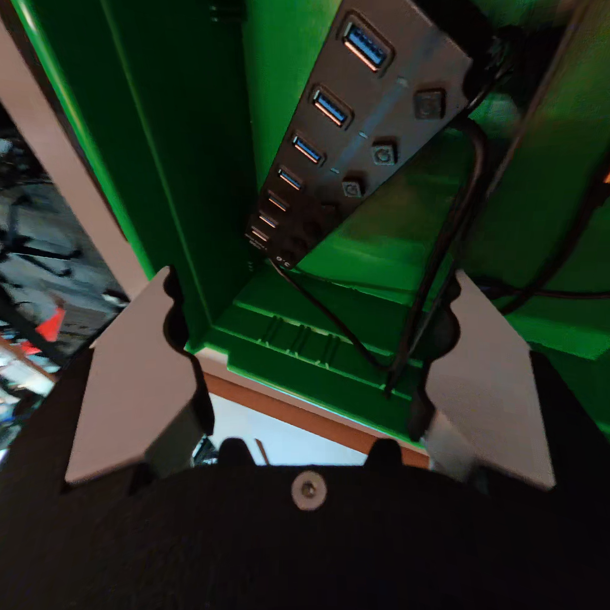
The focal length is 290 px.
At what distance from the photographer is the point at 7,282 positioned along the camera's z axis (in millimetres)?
2944

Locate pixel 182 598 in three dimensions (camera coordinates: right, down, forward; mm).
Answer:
(-16, 39, 42)

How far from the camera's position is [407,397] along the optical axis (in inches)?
7.58

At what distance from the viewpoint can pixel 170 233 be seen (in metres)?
0.164

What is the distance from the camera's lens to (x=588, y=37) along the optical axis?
10.6 centimetres

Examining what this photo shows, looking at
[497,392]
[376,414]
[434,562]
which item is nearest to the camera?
[434,562]

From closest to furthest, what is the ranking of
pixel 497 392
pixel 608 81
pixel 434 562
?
pixel 434 562 → pixel 497 392 → pixel 608 81

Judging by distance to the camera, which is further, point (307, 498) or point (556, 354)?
point (556, 354)

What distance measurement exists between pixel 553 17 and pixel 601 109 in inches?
1.72

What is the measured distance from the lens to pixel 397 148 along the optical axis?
110mm

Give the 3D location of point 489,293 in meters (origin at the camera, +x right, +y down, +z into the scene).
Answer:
(0.126, -0.008, 0.195)

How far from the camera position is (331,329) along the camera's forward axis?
0.734ft

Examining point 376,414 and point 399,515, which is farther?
point 376,414

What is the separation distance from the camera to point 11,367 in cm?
148.2

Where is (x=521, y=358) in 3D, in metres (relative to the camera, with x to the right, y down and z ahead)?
(0.060, 0.015, 0.080)

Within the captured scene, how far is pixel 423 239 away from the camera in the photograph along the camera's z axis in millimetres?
192

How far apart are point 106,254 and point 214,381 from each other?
0.267 meters

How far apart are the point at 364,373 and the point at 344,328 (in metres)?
0.033

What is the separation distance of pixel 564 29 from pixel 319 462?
60.0 centimetres

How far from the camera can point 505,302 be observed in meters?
0.204

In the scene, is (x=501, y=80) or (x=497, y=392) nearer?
(x=497, y=392)

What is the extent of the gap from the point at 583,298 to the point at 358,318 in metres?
0.141

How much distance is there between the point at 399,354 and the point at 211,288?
0.453ft
